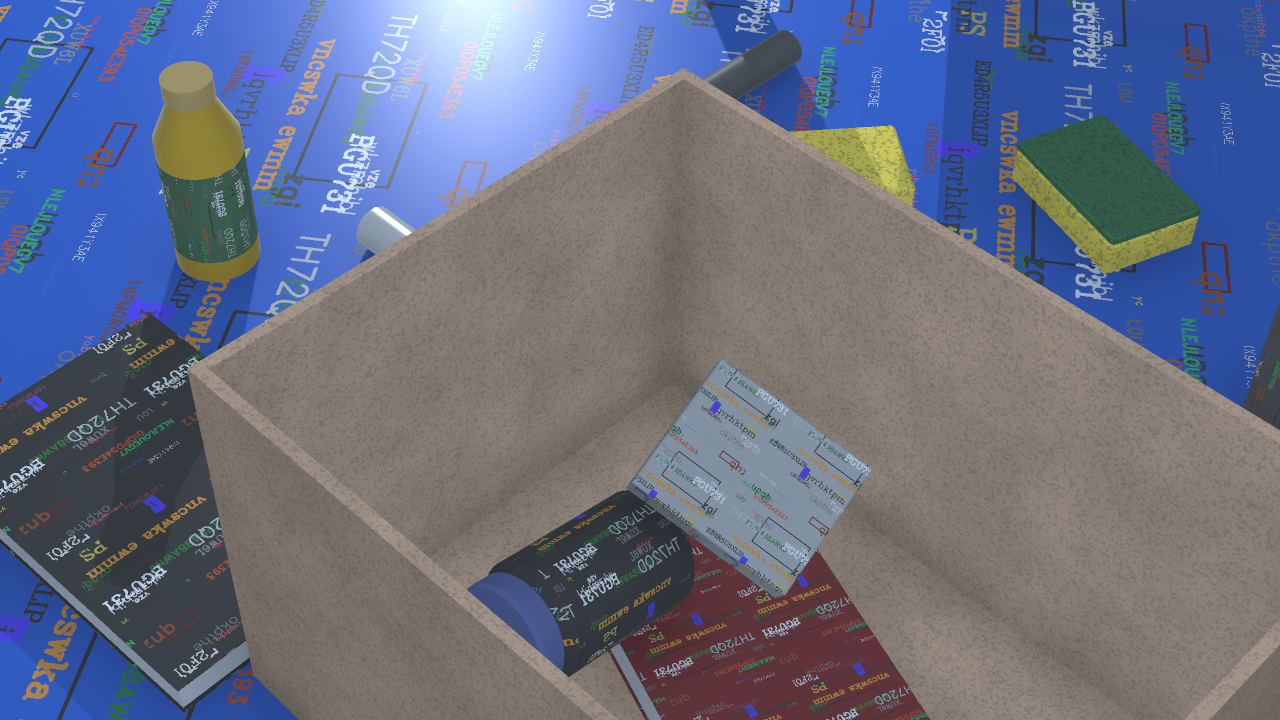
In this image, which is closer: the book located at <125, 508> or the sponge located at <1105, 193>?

The book

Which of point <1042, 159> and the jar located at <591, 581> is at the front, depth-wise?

The jar located at <591, 581>

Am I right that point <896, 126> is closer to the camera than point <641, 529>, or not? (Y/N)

N

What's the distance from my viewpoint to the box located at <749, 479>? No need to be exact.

91cm

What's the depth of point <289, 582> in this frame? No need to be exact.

85cm

